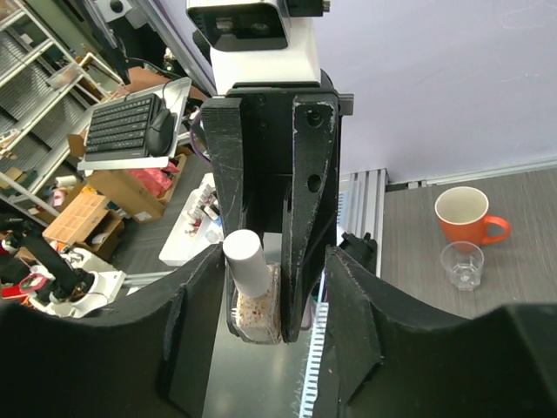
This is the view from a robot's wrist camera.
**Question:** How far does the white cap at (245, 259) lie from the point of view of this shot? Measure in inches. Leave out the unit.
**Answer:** 5.4

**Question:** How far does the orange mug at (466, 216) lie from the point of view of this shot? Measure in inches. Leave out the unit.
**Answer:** 23.4

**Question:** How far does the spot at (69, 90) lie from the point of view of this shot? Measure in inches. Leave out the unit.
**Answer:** 136.9

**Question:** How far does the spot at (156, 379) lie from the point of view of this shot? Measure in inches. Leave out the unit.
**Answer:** 2.7

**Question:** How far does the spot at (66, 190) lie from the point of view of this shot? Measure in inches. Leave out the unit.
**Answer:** 124.5

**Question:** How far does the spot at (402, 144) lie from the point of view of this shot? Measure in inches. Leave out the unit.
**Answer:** 30.4

